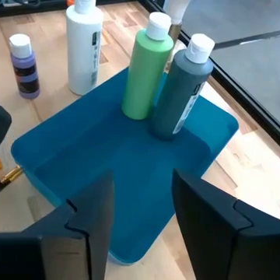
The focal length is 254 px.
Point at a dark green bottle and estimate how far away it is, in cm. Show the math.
Position in the image: (183, 82)
Edge pixels: (166, 79), (199, 94)
Span in pixels = sqrt((199 - 166)**2 + (94 - 79)**2) = 36 px
Real span ~ 4.7 cm
Distance from the camera = focal length * real span / span in pixels = 254 * 4.7 / 36 = 33.2 cm
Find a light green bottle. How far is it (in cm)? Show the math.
Position in the image: (145, 66)
Edge pixels: (130, 62), (163, 69)
Span in pixels = sqrt((163 - 130)**2 + (69 - 62)**2) = 34 px
Real span ~ 4.7 cm
Distance from the camera = focal length * real span / span in pixels = 254 * 4.7 / 34 = 35.1 cm
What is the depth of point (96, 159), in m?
0.366
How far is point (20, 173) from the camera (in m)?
0.333
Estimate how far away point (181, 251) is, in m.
0.306
